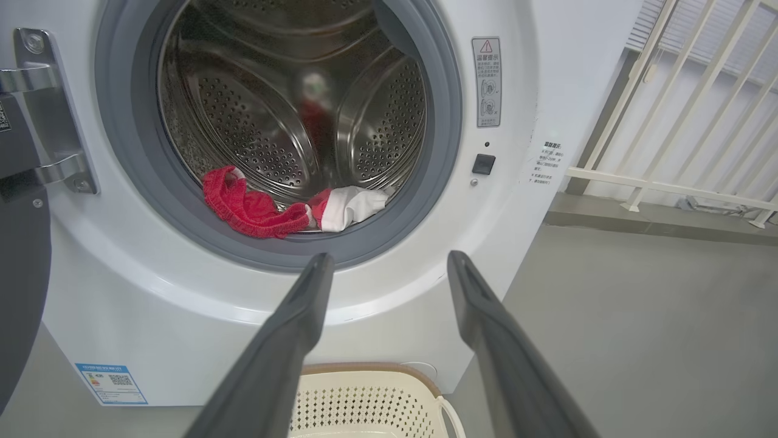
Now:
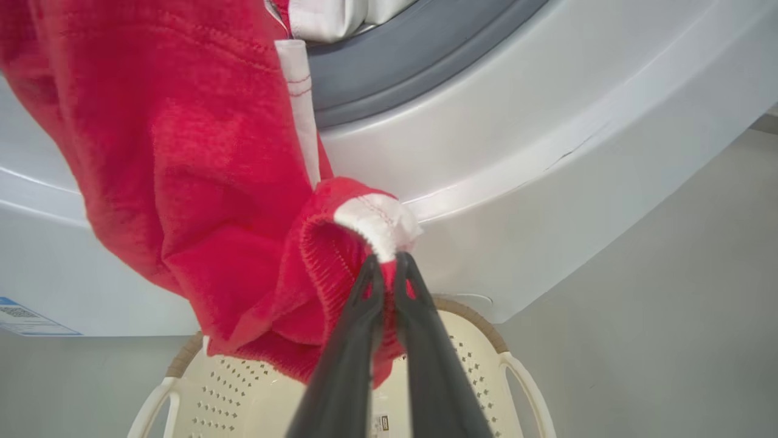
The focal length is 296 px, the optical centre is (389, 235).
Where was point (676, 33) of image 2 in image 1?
[482, 232]
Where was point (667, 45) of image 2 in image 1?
[481, 236]
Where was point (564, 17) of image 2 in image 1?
[441, 230]
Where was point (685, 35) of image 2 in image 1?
[486, 232]
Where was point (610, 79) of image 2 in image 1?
[465, 248]
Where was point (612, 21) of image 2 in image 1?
[459, 230]
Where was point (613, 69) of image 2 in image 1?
[465, 245]
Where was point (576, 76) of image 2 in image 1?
[453, 248]
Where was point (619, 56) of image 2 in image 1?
[466, 240]
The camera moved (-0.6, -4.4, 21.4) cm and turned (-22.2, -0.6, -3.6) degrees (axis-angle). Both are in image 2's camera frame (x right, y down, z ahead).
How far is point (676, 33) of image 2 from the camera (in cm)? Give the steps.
Match in image 1: (482, 232)
Lens distortion: too large to triangulate
Depth by eye: about 12.4 cm
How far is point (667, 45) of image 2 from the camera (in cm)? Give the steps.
Match in image 1: (481, 236)
Lens distortion: too large to triangulate
Depth by eye: about 12.7 cm
